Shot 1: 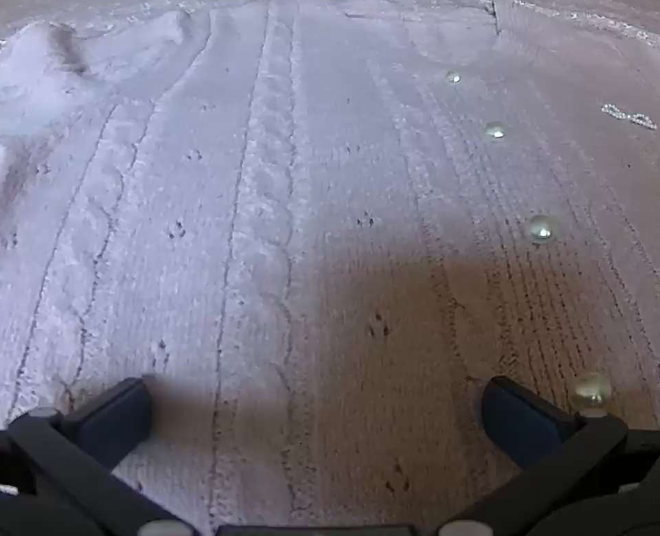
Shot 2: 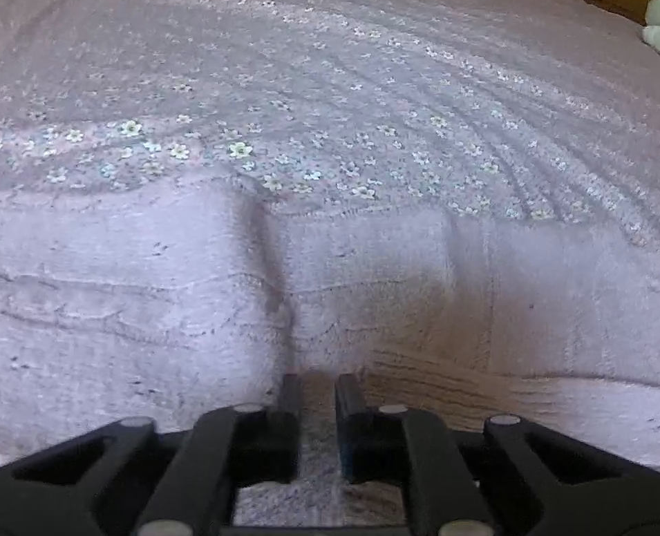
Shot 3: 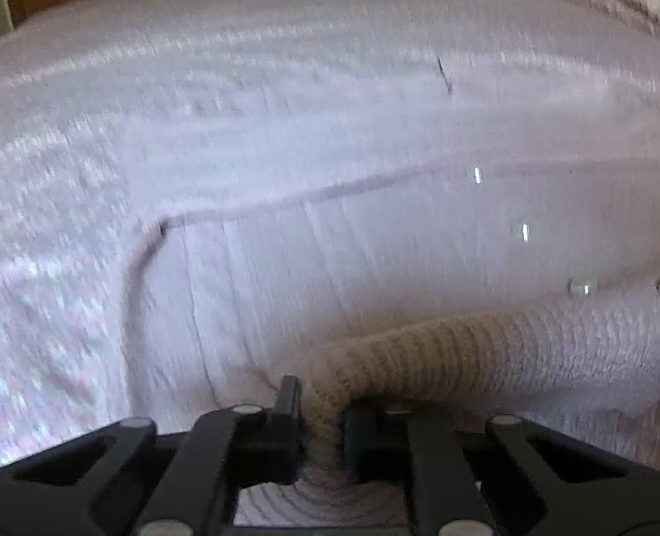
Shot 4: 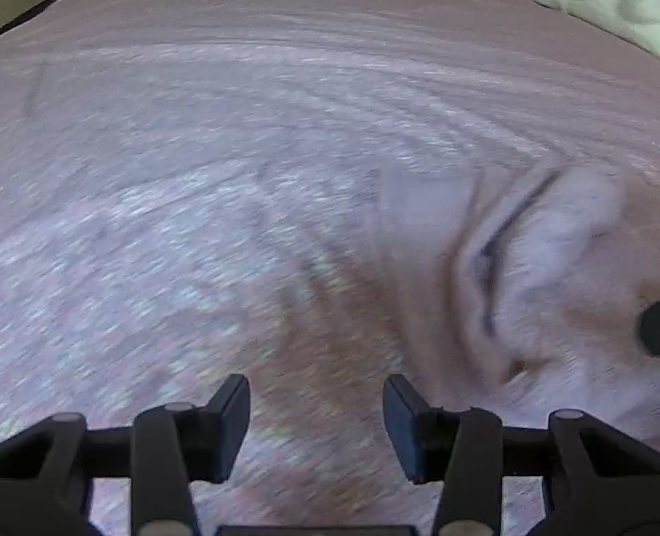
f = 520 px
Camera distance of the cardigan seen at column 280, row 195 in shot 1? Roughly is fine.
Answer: 21 centimeters.
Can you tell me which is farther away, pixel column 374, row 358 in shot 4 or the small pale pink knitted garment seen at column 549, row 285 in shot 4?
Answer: The small pale pink knitted garment seen at column 549, row 285 in shot 4.
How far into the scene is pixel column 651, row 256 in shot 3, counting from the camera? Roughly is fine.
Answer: 24 centimeters.
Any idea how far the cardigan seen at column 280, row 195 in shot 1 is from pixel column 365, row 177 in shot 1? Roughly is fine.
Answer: 4 centimeters.
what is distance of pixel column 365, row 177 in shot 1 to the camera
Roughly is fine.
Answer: 22 centimeters.
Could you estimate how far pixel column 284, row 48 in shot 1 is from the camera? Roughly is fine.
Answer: 32 centimeters.
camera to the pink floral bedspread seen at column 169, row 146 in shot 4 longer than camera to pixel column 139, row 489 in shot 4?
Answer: Yes.
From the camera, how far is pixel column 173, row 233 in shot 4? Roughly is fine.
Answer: 30 centimeters.
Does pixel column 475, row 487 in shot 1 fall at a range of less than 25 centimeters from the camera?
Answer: Yes.
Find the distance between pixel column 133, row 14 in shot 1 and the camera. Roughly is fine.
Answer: 40 centimeters.
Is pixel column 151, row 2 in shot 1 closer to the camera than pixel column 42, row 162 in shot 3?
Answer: No.
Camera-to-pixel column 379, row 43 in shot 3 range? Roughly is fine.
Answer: 56 centimeters.
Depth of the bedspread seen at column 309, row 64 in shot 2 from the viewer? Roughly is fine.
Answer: 39 centimeters.
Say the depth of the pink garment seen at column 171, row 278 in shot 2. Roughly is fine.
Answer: 20 centimeters.
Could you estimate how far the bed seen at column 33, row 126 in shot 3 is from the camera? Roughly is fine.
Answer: 44 centimeters.
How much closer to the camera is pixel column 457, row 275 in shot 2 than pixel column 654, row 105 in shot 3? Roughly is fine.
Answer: 20 centimeters.
